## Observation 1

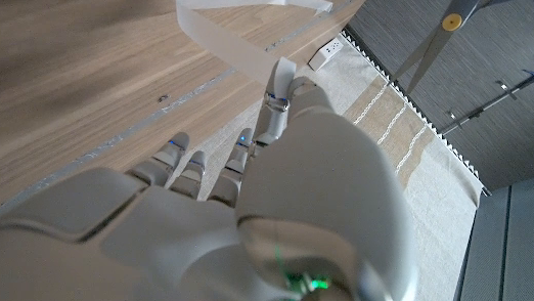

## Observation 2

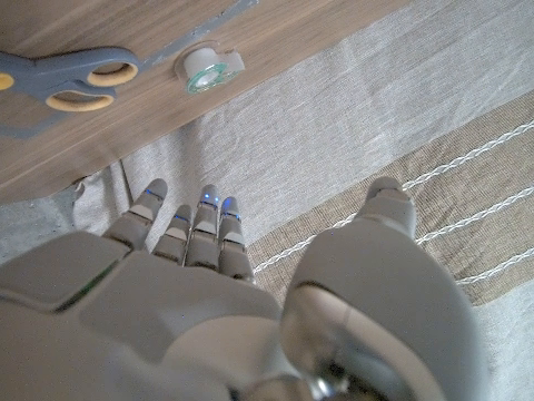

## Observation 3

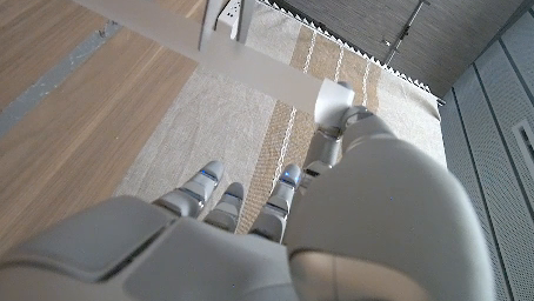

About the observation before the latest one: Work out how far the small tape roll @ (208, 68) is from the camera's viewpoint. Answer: It's roughly 0.268 m from the lens.
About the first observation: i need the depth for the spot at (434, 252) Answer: It's about 0.797 m away.
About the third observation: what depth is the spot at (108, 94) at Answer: The depth is 0.385 m.
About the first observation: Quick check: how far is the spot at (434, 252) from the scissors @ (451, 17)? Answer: approx 0.767 m
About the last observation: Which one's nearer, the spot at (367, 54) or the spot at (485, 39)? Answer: Going with the spot at (367, 54).
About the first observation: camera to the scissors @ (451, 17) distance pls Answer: About 0.274 m.
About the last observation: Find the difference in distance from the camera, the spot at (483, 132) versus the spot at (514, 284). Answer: Depth difference is 0.550 m.
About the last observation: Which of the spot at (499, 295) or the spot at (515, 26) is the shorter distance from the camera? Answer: The closer one is the spot at (499, 295).
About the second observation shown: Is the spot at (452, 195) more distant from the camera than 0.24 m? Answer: Yes
